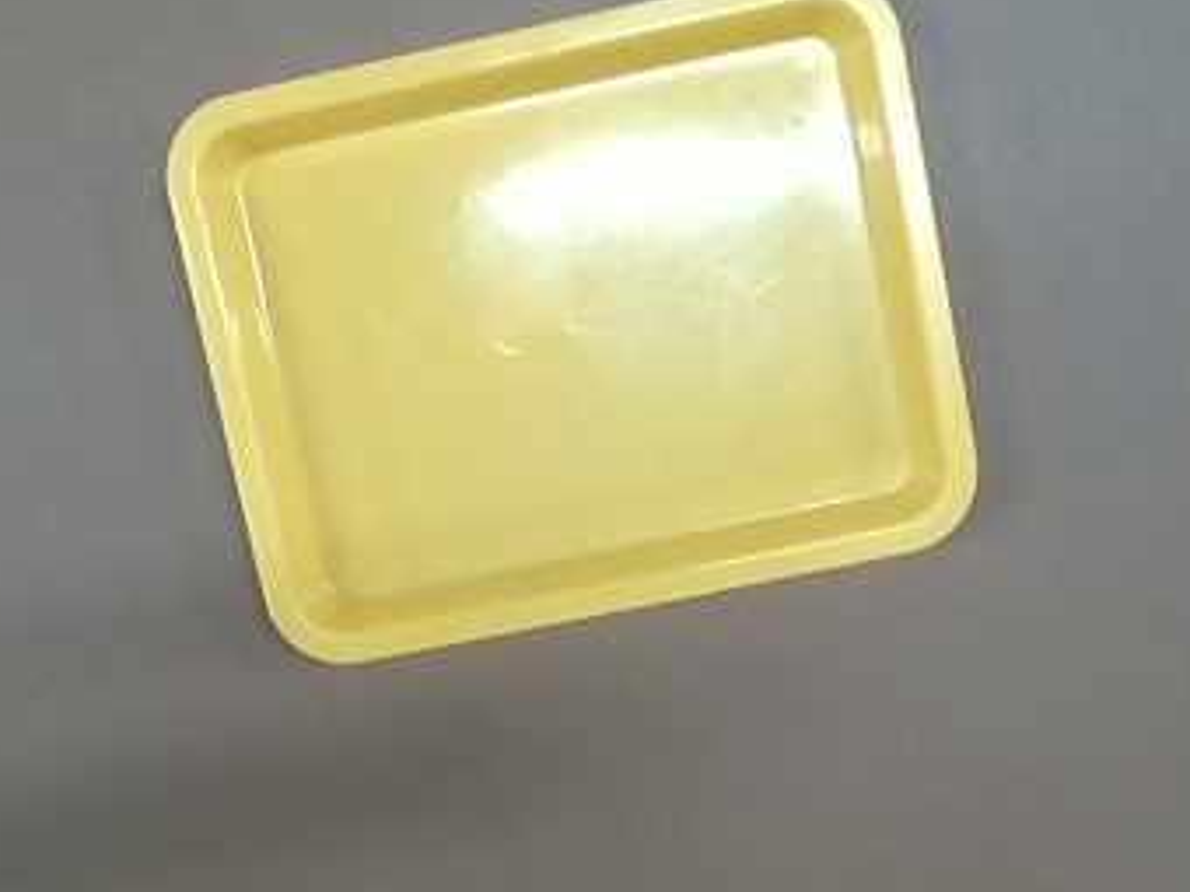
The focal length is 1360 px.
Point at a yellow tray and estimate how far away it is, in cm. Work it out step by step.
Position in the image: (572, 302)
Opposite edges: (218, 397), (936, 242)
Size in pixels = √((936 − 218)² + (397 − 242)²) = 735 px
Physical size ≈ 33.4 cm
Depth = focal length × physical size ÷ size in pixels = 1360 × 33.4 ÷ 735 = 61.8 cm
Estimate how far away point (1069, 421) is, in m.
0.634
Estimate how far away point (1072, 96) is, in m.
0.616
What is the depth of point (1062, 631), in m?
0.646
